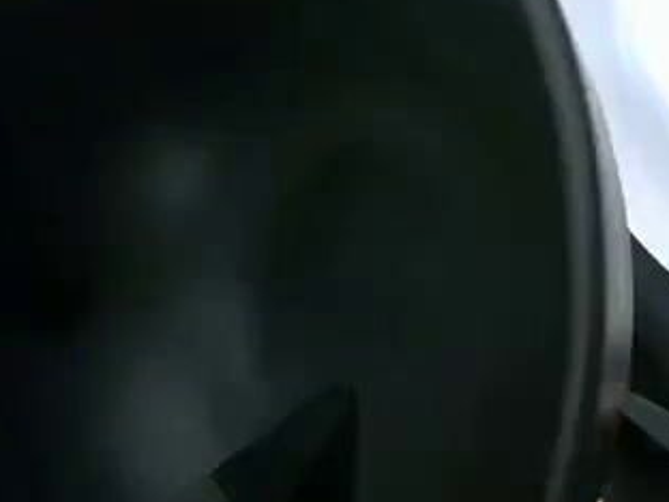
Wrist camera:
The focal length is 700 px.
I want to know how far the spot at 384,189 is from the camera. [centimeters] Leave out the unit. 13.9
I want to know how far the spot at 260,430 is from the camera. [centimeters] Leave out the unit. 15.1
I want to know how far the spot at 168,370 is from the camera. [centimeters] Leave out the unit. 16.2
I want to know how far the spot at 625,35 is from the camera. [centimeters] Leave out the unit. 24.7
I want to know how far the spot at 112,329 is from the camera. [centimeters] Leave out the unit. 16.5
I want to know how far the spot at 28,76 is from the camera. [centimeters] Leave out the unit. 15.1
